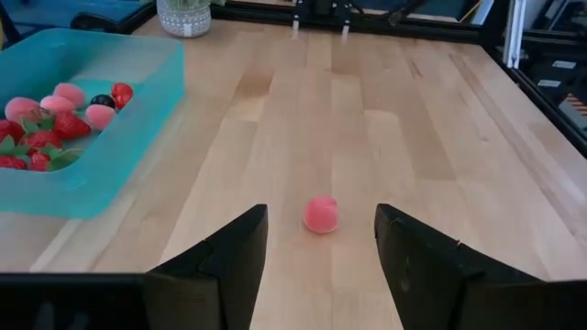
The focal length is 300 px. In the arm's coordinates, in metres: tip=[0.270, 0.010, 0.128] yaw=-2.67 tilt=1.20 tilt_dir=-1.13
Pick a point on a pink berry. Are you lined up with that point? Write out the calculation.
Pink berry: at (320, 214)
Where the gripper would land if it went straight down: below the picture
Gap right in the picture: about 0.019 m
Gap up in the picture: about 0.098 m
Picture right, in the arm's axes = (cos(yaw), sin(yaw)) = (cos(-2.67), sin(-2.67)) = (-0.891, -0.454)
Picture up, in the arm's axes = (-sin(yaw), cos(yaw)) = (0.454, -0.891)
Move = gap right * picture right + gap up * picture up = 0.019 * (-0.891, -0.454) + 0.098 * (0.454, -0.891) = (0.028, -0.096) m
Target = tip + move = (0.270, 0.010) + (0.028, -0.096) = (0.298, -0.086) m
Length of the move = sqrt(0.028^2 + (-0.096)^2) = 0.100 m
Lined up (within 0.02 m)? 0.100 >= 0.02, so no
